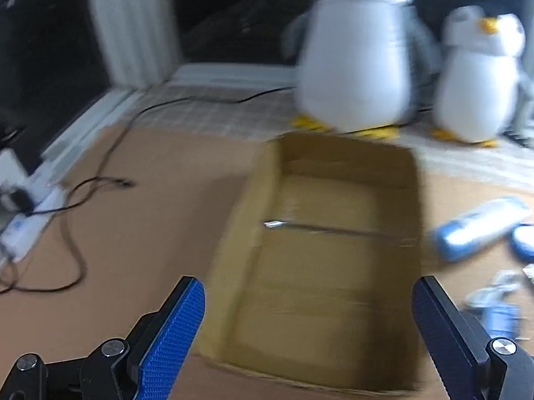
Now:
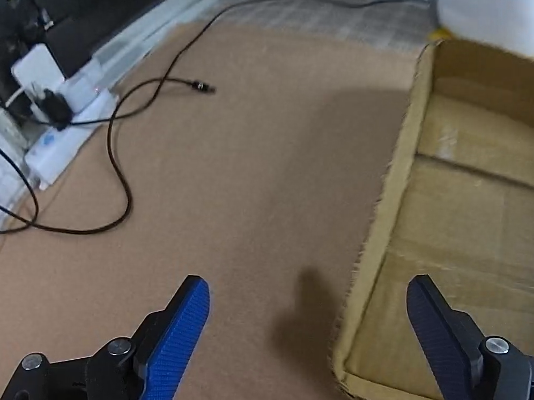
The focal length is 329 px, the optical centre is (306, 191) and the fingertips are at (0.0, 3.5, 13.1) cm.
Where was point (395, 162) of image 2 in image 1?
[230, 232]
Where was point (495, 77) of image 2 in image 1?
[327, 154]
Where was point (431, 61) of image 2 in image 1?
[274, 152]
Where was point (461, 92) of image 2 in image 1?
[305, 168]
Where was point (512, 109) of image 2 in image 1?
[345, 175]
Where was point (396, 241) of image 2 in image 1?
[250, 281]
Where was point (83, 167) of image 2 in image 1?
[46, 245]
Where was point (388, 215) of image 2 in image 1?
[235, 264]
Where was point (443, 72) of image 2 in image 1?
[289, 156]
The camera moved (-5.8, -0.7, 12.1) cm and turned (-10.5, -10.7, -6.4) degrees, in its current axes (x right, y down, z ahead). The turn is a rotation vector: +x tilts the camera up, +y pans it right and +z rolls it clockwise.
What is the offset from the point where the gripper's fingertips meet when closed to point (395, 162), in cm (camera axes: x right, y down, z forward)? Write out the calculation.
Same point in image 1: (230, 232)
Lens distortion: small
Corrected for the turn = (230, 232) rotated by (10.5, 10.7, 6.4) degrees = (292, 166)
Parallax in x = 292 − 395 = -103 px
Pixels from centre = 292 − 306 = -14 px
Depth = (focal length × move right − pixels from centre × move ahead) / parallax = (329 × (-5.8) − (-14) × 12.1) / (-103) = (-1908.2 − (-169.4)) / (-103) = -1738.8 / (-103) = 16.9 cm
Right of the camera ≈ 4.7 cm
Down from the camera ≈ -1.6 cm
Offset = (right, down, depth) − fingertips = (4.7, -1.6, 16.9) − (0.0, 3.5, 13.1) = (4.7, -5.1, 3.8) cm
Is that point where the fingertips would close? no
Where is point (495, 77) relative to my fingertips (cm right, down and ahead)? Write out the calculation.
Same point in image 1: (327, 154)
Lens distortion: too large to triangulate
Depth by eye ≈ 23.7 cm
Right of the camera ≈ 16.3 cm
Down from the camera ≈ -9.9 cm
Offset = (right, down, depth) − fingertips = (16.3, -9.9, 23.7) − (0.0, 3.5, 13.1) = (16.3, -13.4, 10.6) cm
Is that point where the fingertips would close? no
